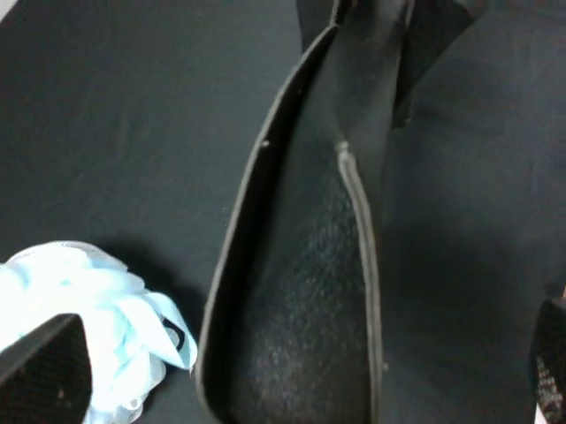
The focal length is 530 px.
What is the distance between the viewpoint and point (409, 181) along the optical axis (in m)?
0.49

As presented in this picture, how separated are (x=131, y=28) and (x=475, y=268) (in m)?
0.38

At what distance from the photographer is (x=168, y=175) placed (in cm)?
45.7

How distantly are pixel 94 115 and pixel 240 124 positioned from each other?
0.415 feet

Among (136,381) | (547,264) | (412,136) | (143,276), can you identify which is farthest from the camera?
(412,136)

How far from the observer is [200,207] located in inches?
17.73

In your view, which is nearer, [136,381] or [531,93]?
[136,381]

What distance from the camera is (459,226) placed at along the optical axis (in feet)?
1.56

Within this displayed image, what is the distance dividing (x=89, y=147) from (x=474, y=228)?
13.42 inches

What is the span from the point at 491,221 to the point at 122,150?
1.079ft

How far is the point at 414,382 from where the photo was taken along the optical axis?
41.8 cm

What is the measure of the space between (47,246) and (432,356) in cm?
29.5

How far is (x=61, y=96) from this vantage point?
476mm

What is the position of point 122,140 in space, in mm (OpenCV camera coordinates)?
(-143, -65, 464)

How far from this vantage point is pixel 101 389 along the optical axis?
1.065 ft

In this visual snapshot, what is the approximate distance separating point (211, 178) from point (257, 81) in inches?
4.32

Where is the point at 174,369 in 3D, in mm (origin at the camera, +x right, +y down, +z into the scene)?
(-85, 115, 403)

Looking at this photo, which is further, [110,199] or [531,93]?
[531,93]

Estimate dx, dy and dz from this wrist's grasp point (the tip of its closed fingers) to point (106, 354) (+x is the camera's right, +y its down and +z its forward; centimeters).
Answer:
(-11.3, 5.4, 20.1)

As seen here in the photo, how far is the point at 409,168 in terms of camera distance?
49.7 centimetres

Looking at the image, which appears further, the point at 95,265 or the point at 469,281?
the point at 469,281

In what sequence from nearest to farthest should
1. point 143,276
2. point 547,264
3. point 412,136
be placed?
point 143,276
point 547,264
point 412,136

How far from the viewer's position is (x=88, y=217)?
434 millimetres

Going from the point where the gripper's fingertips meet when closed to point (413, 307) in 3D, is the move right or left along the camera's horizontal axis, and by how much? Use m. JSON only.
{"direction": "right", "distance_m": 0.099}

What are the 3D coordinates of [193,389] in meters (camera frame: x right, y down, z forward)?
(-0.070, 0.129, 0.399)

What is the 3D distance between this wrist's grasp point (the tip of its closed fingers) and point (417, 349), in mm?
329

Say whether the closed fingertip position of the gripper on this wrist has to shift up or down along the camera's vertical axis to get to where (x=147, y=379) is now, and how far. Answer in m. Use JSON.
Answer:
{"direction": "down", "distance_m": 0.075}
